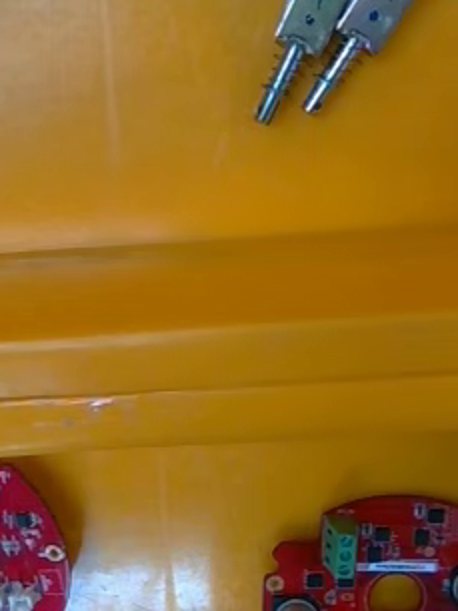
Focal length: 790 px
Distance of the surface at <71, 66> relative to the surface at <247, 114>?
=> About 2.0 inches.
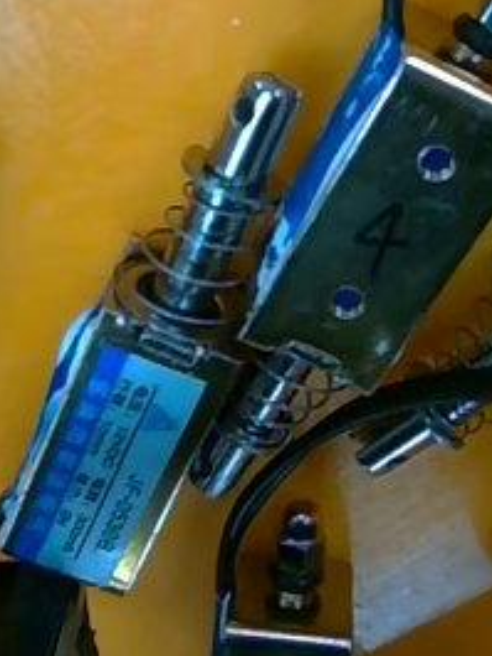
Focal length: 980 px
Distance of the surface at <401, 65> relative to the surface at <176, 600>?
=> About 2.9 inches.
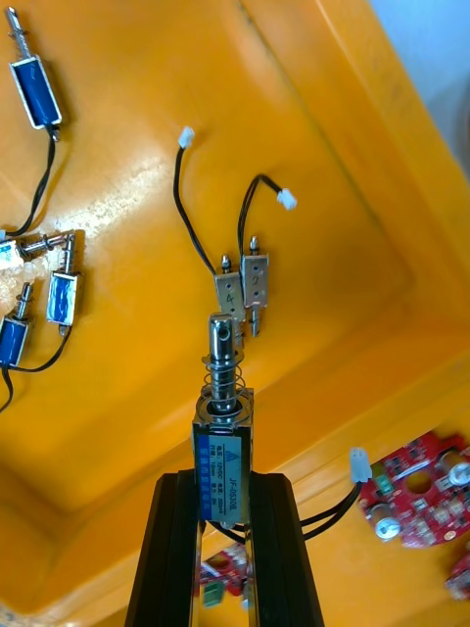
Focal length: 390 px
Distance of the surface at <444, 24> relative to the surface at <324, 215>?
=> About 4.2 inches.
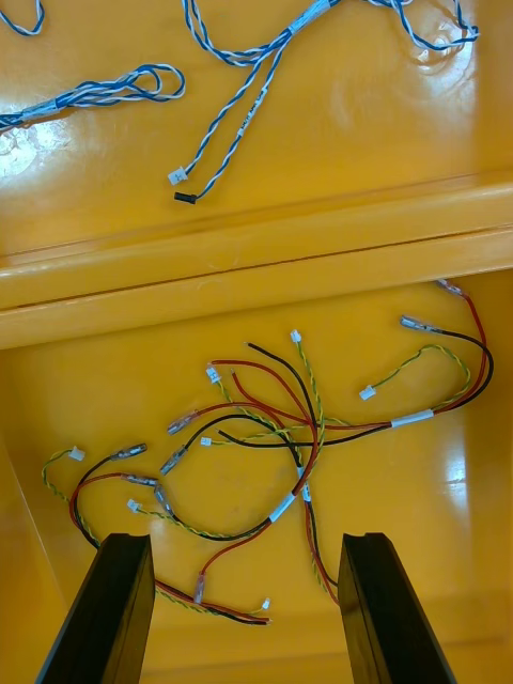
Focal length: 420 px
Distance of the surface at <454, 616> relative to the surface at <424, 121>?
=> About 12.3 inches.
